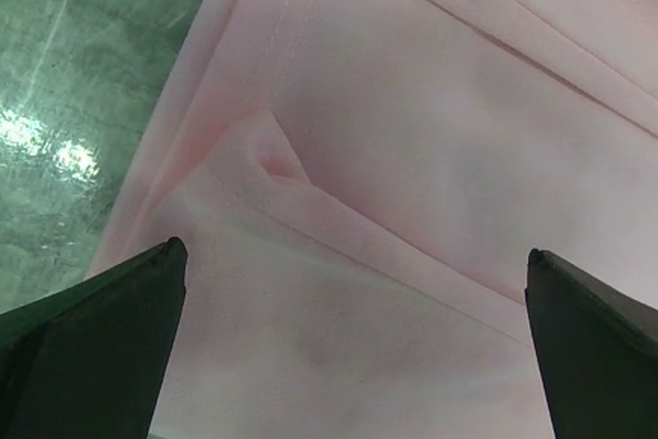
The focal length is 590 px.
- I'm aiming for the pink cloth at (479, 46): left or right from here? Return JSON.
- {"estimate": "right"}
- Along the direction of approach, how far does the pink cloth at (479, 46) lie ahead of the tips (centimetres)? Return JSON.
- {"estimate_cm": 6.2}
